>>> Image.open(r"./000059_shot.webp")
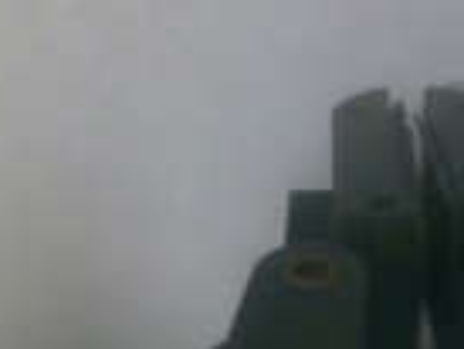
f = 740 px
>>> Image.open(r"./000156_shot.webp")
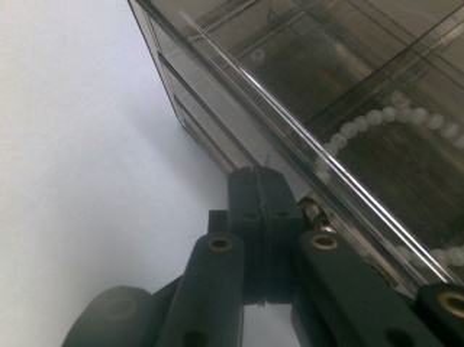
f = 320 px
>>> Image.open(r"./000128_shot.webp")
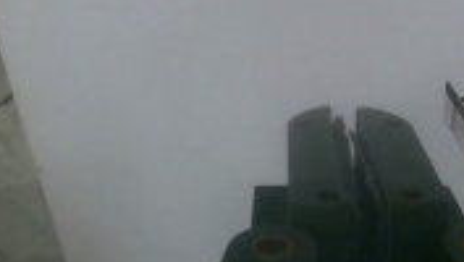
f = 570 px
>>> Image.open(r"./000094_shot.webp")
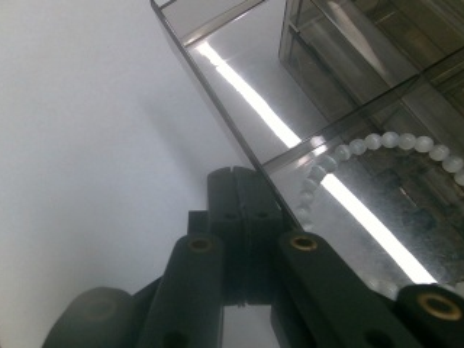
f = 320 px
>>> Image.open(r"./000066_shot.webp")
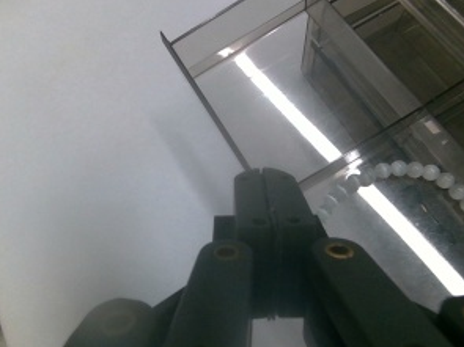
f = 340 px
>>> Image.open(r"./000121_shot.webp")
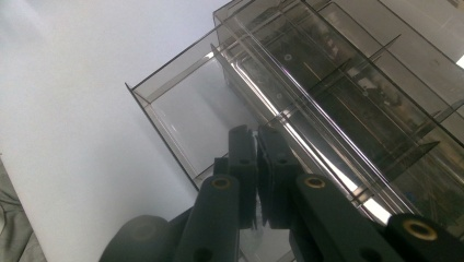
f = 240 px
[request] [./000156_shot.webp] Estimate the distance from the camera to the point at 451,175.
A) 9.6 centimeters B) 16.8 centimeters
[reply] B
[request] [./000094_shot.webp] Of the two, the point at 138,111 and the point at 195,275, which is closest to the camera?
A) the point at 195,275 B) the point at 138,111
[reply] A
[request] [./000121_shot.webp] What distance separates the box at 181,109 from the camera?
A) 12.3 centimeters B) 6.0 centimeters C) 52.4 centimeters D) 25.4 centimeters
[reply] D
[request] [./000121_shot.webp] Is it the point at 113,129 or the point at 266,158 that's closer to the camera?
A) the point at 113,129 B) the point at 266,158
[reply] B
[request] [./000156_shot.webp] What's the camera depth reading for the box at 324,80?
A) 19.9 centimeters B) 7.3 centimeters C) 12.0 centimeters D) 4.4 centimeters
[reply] A
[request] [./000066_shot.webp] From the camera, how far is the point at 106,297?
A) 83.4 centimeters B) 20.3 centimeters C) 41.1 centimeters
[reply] B
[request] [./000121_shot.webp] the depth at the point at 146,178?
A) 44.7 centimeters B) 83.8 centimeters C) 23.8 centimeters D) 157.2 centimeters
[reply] C
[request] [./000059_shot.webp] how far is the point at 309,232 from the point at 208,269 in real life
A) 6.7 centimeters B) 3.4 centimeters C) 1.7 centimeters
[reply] B
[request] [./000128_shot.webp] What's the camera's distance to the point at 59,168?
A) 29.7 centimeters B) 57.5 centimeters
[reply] A
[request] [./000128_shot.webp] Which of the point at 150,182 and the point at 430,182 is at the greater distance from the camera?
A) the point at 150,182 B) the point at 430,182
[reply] A
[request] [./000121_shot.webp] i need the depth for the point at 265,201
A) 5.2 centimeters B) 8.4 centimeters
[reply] B
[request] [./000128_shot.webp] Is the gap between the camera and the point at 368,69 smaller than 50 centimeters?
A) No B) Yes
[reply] B
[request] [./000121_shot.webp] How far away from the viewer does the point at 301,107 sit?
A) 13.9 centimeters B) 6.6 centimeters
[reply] A
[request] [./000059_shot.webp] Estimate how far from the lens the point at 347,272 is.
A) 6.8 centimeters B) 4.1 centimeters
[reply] A
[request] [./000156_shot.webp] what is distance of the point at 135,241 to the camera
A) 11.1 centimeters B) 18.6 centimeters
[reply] B
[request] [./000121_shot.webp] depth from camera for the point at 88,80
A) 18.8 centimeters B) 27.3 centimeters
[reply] B
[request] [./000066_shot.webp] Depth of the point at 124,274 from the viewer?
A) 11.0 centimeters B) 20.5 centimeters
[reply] B
